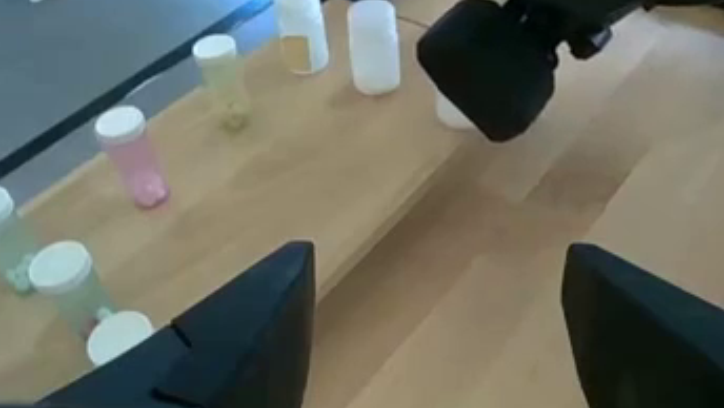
Tool tip moves 14 centimeters along its heading. Still short of the pink bottle at column 121, row 127 afterwards? Answer: Yes.
Sideways and up-down adjustment to point the claw at the white cap at column 125, row 324? Answer: Left by 11.5 centimeters, then down by 10.3 centimeters.
At what distance from the camera does the white cap at column 125, row 324 appear? Answer: 28.2 centimeters.
Before grasping the pink bottle at column 121, row 127, does the gripper need to go left? Answer: Yes.
